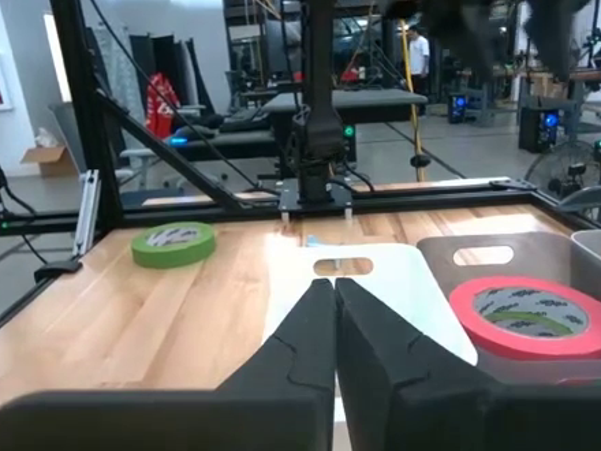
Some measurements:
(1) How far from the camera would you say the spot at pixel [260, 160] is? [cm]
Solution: Around 125.6 cm.
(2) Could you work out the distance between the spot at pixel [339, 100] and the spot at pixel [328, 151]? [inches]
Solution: Around 23.2 in.
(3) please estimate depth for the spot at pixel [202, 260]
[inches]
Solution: Around 24.3 in.
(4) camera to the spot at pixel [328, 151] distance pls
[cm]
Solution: Around 72.1 cm.
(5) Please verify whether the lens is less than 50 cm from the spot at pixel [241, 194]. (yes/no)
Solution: No.
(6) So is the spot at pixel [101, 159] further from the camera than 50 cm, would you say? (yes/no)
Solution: Yes.
